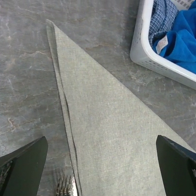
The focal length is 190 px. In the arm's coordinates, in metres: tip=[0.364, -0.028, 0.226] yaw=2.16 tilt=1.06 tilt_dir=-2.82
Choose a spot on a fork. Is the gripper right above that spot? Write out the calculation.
Fork: pixel (62, 192)
Where the gripper would land: (52, 141)
Offset right in the picture: about 0.019 m
Offset up in the picture: about -0.093 m
Picture right, in the arm's axes = (cos(yaw), sin(yaw)) = (cos(2.16), sin(2.16)) = (-0.556, 0.831)
Picture up, in the arm's axes = (-sin(yaw), cos(yaw)) = (-0.831, -0.556)
Move = offset right * picture right + offset up * picture up = 0.019 * (-0.556, 0.831) + (-0.093) * (-0.831, -0.556) = (0.067, 0.067) m
Goal = tip + move = (0.364, -0.028) + (0.067, 0.067) = (0.431, 0.039) m
Length of the move = sqrt(0.067^2 + 0.067^2) = 0.095 m
Lined up (within 0.02 m)? 0.095 >= 0.02, so no
